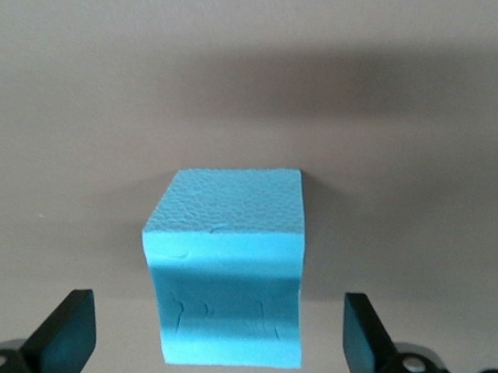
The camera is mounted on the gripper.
Operator: Where's the block at (224,231) relative to you, gripper frame, all three ways? Reply in plain English.
Robot: From the current fingertip position, the block at (224,231) is reached by moving 0.0 inches right, 1.1 inches up and 0.0 inches forward.
